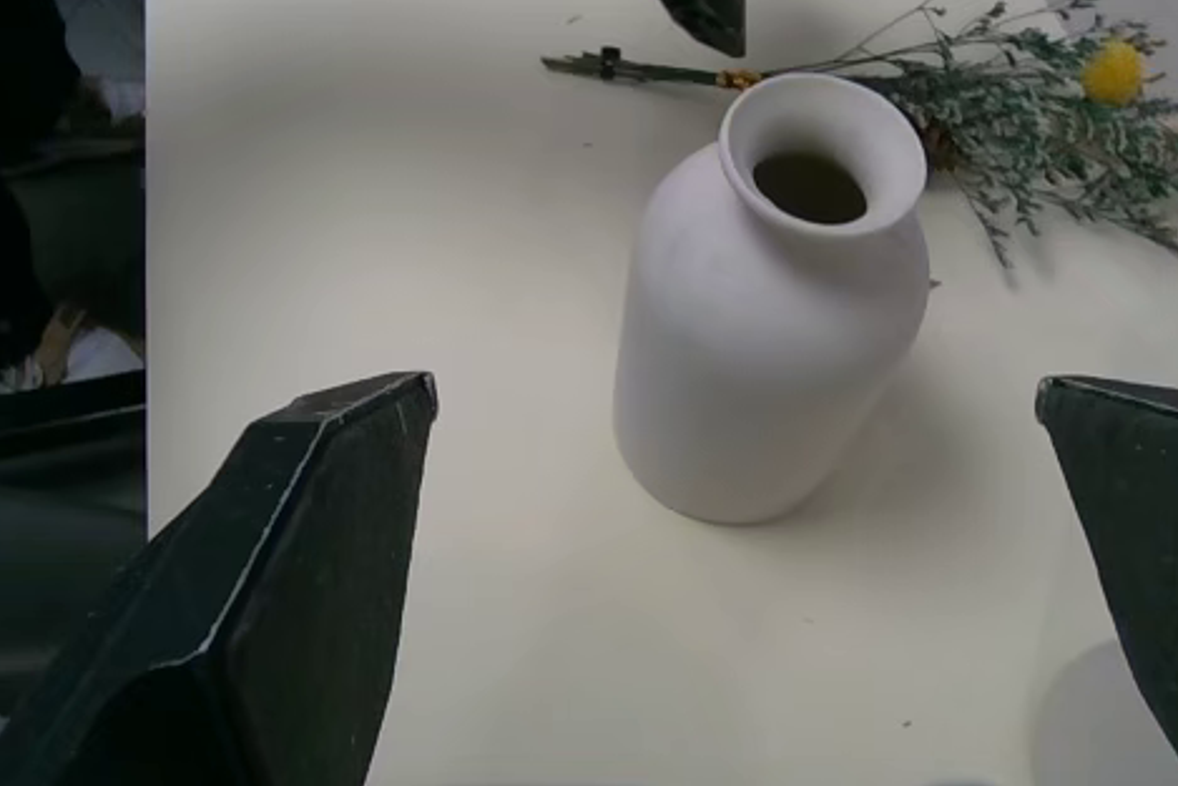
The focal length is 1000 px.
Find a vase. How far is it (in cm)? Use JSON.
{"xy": [782, 264], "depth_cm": 22.9}
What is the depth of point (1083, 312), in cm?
39.2
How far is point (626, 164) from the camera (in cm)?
38.9
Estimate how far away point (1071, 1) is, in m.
0.468
